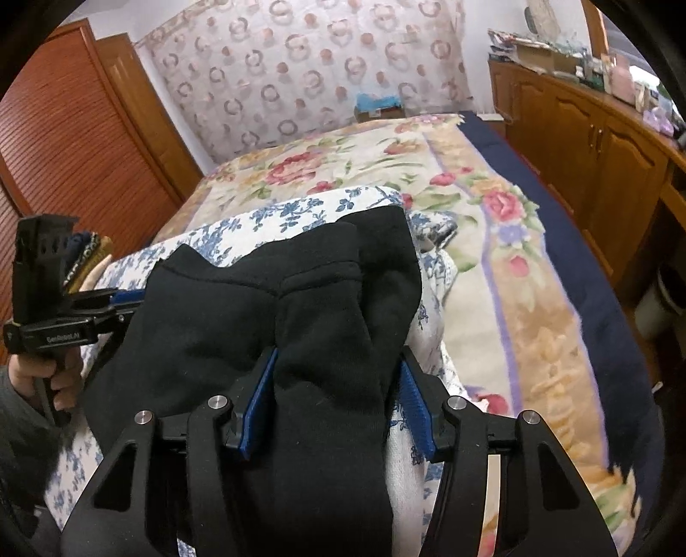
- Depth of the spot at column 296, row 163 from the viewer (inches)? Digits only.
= 41.1
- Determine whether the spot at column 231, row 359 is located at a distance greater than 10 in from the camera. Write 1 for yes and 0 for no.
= 0
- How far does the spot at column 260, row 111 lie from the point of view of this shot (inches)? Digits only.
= 64.0
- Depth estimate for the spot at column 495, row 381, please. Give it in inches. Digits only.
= 12.5
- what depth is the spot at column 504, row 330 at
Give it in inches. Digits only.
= 14.1
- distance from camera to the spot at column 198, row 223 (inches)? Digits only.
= 36.8
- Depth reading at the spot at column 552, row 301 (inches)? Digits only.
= 13.9
